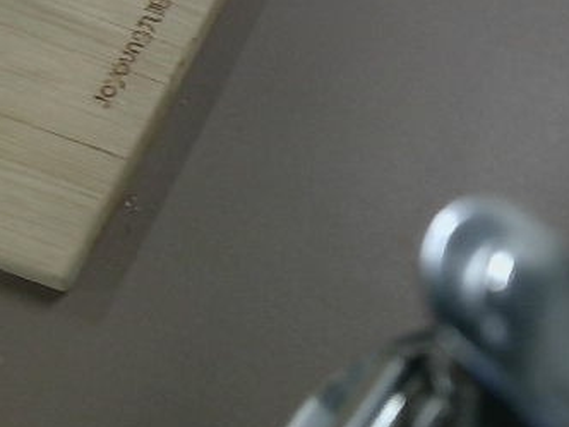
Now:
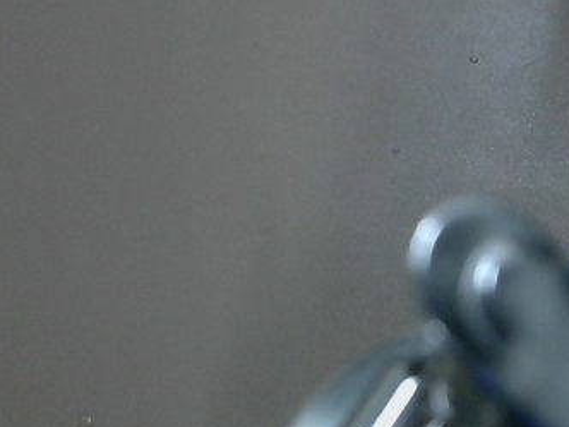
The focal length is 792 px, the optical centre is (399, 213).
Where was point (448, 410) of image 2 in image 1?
moved
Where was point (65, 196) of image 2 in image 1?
out of view
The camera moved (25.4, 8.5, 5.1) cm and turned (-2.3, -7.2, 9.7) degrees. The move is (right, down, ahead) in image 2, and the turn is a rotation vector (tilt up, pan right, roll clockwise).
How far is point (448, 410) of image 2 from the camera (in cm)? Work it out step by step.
Same point in image 1: it moved, so can't triangulate
Estimated depth ≈ 19.1 cm
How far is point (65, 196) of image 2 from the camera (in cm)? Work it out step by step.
Same point in image 1: out of view, so can't triangulate
Estimated depth ≈ 30.7 cm
